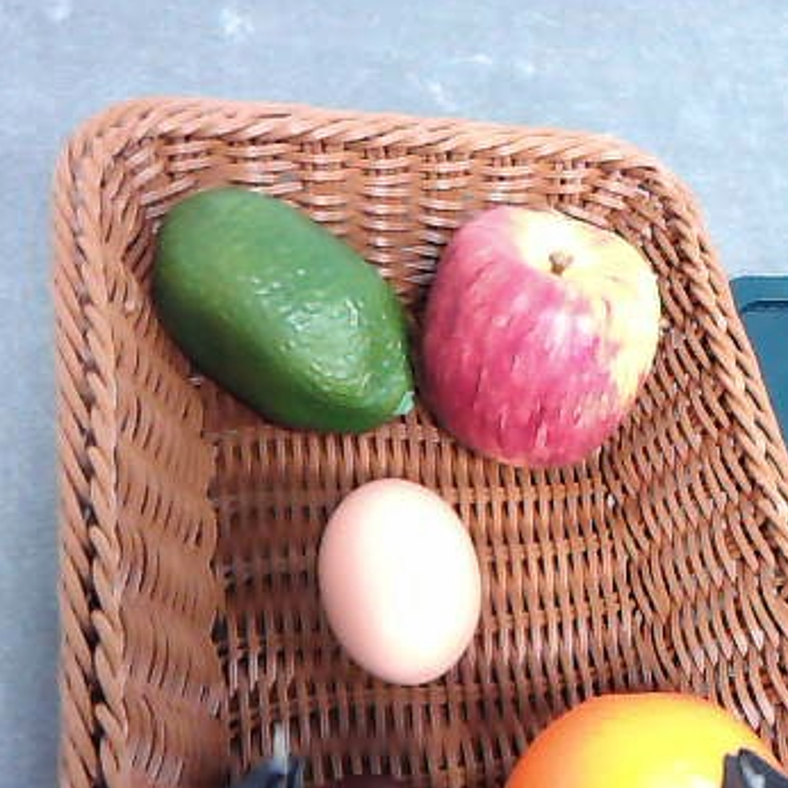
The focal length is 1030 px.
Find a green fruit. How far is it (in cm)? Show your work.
Pixel: (272, 304)
Edge pixels: (161, 226), (411, 406)
Size in pixels = √((411 - 161)² + (406 - 226)²) = 308 px
Real size ≈ 8.6 cm
Depth = focal length · real size / size in pixels = 1030 · 8.6 / 308 = 28.8 cm
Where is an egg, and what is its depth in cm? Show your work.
Pixel: (397, 559)
Edge pixels: (398, 479), (398, 682)
Size in pixels = 682 - 479 = 203 px
Real size ≈ 5.7 cm
Depth = focal length · real size / size in pixels = 1030 · 5.7 / 203 = 28.9 cm
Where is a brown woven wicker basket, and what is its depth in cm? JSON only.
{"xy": [657, 565], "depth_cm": 32.8}
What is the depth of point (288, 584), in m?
0.307
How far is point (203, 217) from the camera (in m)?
0.289
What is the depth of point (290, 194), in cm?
32.5
